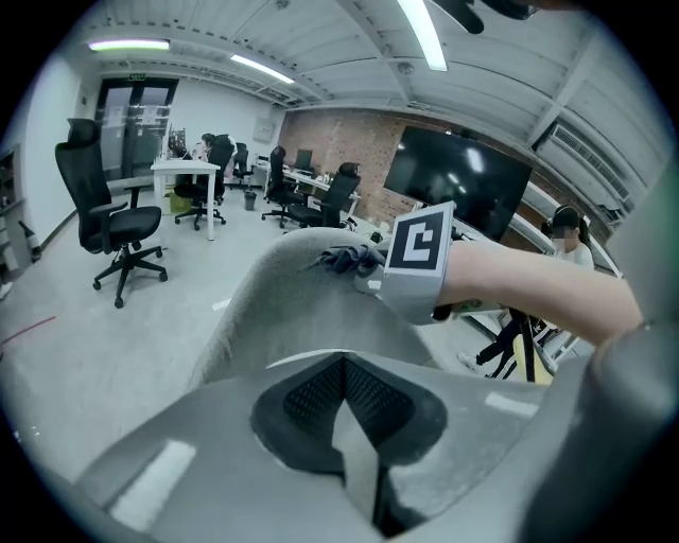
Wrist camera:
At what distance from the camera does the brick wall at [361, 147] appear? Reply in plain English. It's 2.49 m away.
